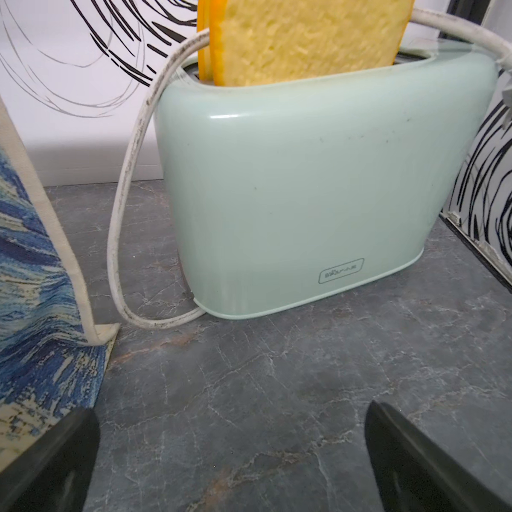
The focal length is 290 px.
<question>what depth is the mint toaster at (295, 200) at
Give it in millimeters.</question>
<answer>171 mm</answer>
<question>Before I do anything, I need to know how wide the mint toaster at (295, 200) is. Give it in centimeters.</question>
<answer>20.4 cm</answer>
